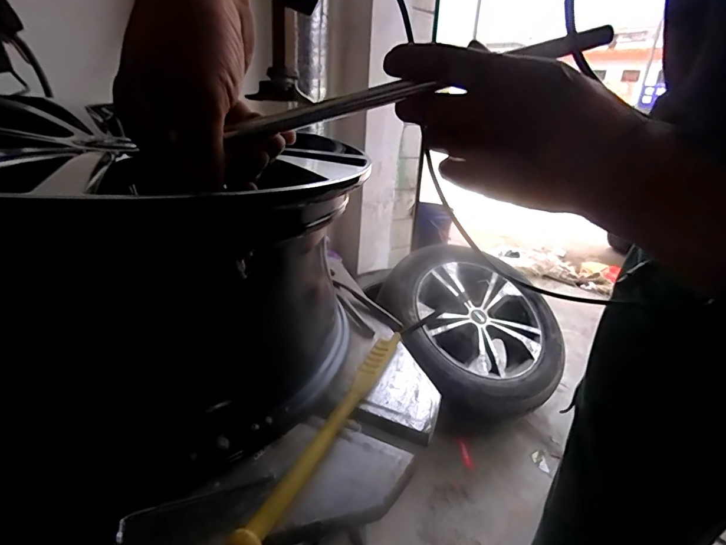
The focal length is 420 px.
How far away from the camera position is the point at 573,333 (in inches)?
68.16

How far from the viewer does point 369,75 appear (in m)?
1.57

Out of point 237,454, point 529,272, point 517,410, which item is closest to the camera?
point 237,454

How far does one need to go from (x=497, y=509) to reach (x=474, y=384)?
1.017 feet

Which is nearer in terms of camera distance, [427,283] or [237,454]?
[237,454]

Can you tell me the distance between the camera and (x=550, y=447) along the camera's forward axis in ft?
3.77

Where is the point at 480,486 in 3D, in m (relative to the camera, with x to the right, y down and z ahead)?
(0.320, 0.579, 1.096)

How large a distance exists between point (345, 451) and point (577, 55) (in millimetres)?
315

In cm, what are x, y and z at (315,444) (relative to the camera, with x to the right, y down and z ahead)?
(-3.5, 12.7, 30.4)

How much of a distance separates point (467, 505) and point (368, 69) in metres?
1.47

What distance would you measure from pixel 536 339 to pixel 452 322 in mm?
281

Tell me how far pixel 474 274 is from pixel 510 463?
596 mm

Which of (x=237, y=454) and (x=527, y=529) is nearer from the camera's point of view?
(x=237, y=454)

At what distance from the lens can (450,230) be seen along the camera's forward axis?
7.552 ft

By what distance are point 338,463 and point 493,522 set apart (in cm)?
89.1

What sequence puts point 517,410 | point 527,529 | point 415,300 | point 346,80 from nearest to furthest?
point 527,529, point 517,410, point 415,300, point 346,80

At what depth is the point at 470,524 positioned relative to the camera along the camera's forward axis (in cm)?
98.5

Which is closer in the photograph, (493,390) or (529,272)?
(493,390)

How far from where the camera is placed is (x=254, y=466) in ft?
0.96

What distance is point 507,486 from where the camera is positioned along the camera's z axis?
108.3cm

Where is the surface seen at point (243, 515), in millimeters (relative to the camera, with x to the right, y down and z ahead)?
(-75, 152, 260)

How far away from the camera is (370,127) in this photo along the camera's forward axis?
5.673 feet

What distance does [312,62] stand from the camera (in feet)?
4.88
